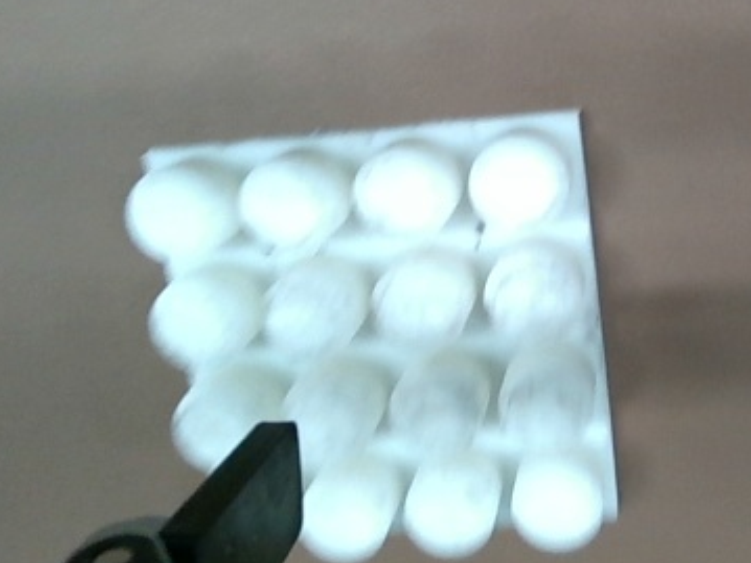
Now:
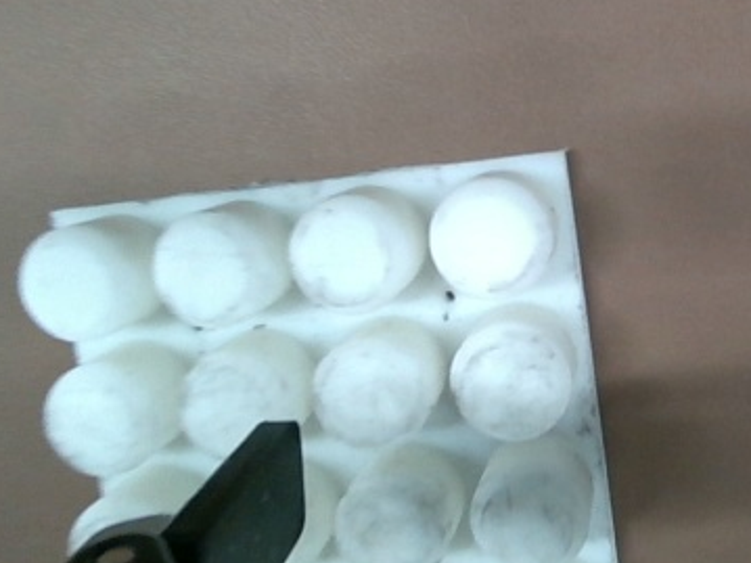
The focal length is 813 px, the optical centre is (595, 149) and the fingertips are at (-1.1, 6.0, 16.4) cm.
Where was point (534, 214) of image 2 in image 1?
[555, 165]
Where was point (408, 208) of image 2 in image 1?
[451, 159]
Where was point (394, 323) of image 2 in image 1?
[437, 252]
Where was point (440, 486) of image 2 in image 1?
[473, 381]
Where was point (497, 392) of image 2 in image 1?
[521, 310]
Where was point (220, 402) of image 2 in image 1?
[295, 312]
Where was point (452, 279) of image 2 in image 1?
[485, 215]
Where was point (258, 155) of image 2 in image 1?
[319, 107]
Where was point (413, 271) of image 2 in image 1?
[452, 208]
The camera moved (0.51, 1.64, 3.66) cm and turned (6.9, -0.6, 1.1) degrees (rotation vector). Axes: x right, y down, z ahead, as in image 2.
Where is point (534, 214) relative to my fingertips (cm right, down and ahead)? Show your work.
Same point in image 1: (555, 165)
Lens distortion: small
Without the rotation = (555, 165) rotated by (-6.9, 0.6, -1.1) degrees = (564, 264)
Shift in y = 264 - 214 = 50 px
Pixels from centre = 264 - 149 = 115 px
Depth = (focal length * move down - pixels from centre * move ahead) / shift = (813 * 1.64 - 115 * 3.66) / 50 = (1333.32 - 420.9) / 50 = 912.42 / 50 = 18.2 cm
Right of the camera = (x - centre x) * depth / focal length = (534 - 595) * 18.2 / 813 = -1.4 cm
Down from the camera = (y - centre y) * depth / focal length = (214 - 149) * 18.2 / 813 = 1.5 cm
From the fingertips = (right, down, depth) - fingertips = (-1.4, 1.5, 18.2) - (-1.1, 6.0, 16.4) = (-0.3, -4.5, 1.8) cm
Between the fingers? no
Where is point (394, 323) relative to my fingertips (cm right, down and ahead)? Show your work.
Same point in image 1: (437, 252)
Lens distortion: small
Without the rotation = (437, 252) rotated by (-6.9, 0.6, -1.1) degrees = (445, 356)
Shift in x = 445 - 394 = 51 px
Pixels from centre = 445 - 595 = -150 px
Depth = (focal length * move right - pixels from centre * move ahead) / shift = (813 * 0.51 - (-150) * 3.66) / 51 = (414.63 - (-549)) / 51 = 963.63 / 51 = 18.9 cm
Right of the camera = (x - centre x) * depth / focal length = (394 - 595) * 18.9 / 813 = -4.7 cm
Down from the camera = (y - centre y) * depth / focal length = (323 - 149) * 18.9 / 813 = 4.0 cm
From the fingertips = (right, down, depth) - fingertips = (-4.7, 4.0, 18.9) - (-1.1, 6.0, 16.4) = (-3.6, -2.0, 2.5) cm
Between the fingers? no
